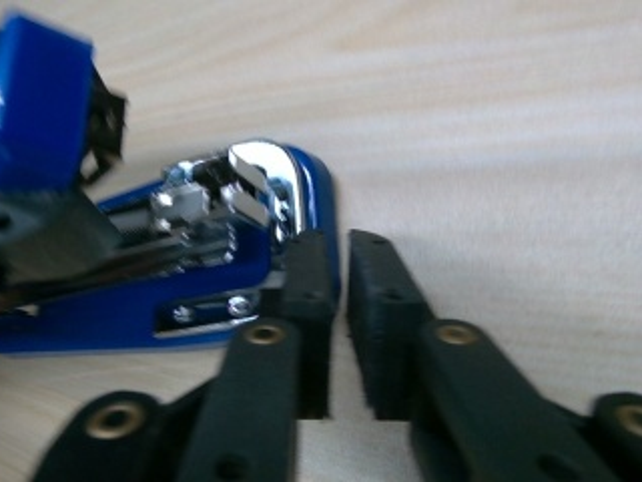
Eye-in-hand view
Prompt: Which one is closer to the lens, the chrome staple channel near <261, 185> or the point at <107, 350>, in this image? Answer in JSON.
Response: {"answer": "chrome staple channel near <261, 185>"}

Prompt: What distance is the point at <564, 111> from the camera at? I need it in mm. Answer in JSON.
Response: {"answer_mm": 112}

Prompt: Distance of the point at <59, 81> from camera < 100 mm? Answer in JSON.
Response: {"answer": true}

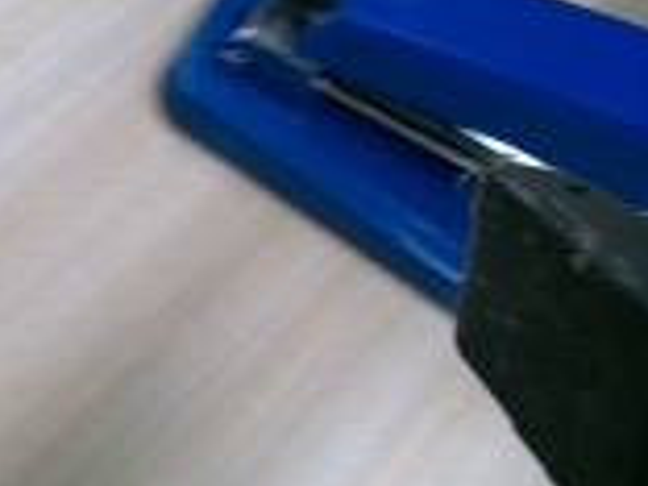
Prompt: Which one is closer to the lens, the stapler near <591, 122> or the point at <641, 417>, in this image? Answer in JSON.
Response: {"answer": "point at <641, 417>"}

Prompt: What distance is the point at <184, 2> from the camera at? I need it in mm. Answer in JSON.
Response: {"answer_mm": 194}

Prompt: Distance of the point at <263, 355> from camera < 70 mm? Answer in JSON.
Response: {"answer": false}

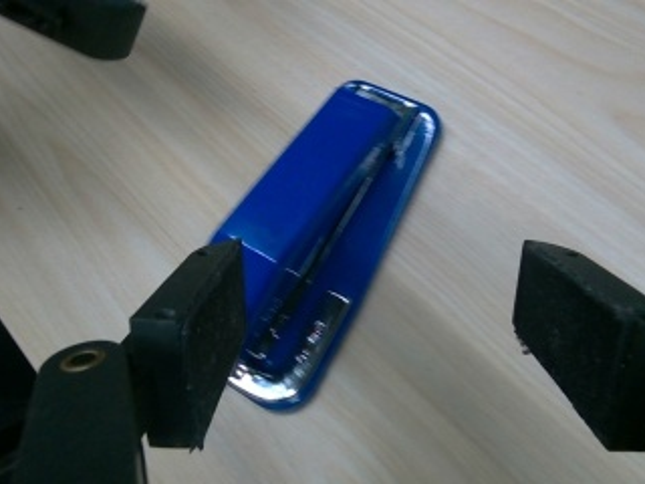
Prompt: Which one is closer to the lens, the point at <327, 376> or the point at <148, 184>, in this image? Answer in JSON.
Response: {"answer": "point at <327, 376>"}

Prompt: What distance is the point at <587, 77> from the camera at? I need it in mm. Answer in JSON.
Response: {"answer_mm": 178}

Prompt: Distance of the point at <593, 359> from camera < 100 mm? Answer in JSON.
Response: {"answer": true}

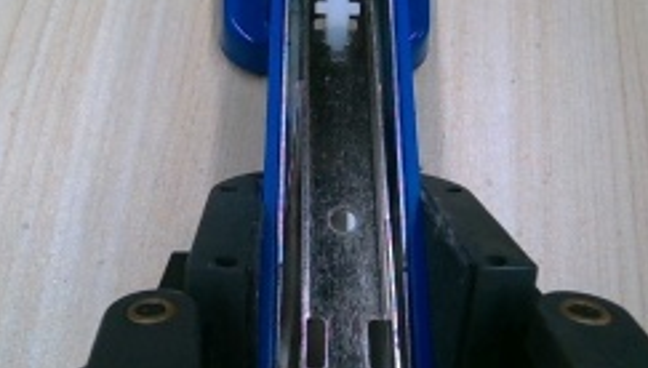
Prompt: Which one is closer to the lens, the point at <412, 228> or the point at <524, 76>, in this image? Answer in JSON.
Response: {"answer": "point at <412, 228>"}

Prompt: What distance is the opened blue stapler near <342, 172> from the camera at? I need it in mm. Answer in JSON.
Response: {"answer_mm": 94}

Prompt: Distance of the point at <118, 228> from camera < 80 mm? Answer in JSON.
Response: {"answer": false}

